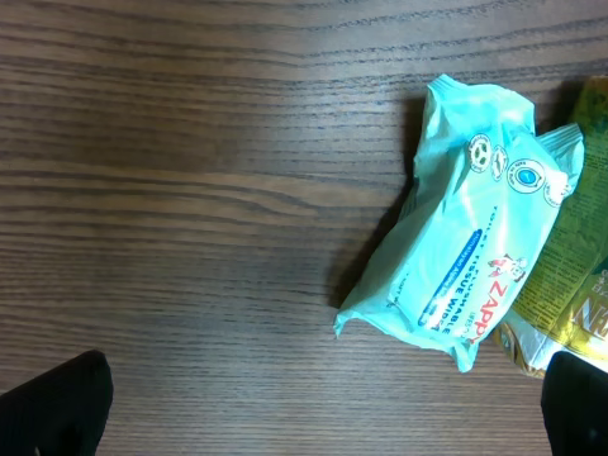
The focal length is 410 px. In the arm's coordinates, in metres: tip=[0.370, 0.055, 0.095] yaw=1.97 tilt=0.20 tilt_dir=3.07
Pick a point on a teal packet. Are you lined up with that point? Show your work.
Teal packet: at (497, 175)
Going straight down, the gripper lands at: (297, 240)
Error right in the image ~ 0.076 m
Error up in the image ~ 0.036 m
Image right, in the arm's axes = (cos(yaw), sin(yaw)) = (cos(1.97), sin(1.97)) = (-0.389, 0.921)
Image up, in the arm's axes = (-sin(yaw), cos(yaw)) = (-0.921, -0.389)
Move = error right * image right + error up * image up = 0.076 * (-0.389, 0.921) + 0.036 * (-0.921, -0.389) = (-0.063, 0.056) m
Target = tip + move = (0.370, 0.055) + (-0.063, 0.056) = (0.307, 0.111) m
Length of the move = sqrt((-0.063)**2 + 0.056**2) = 0.084 m
Lined up (within 0.02 m)? 0.084 >= 0.02, so no
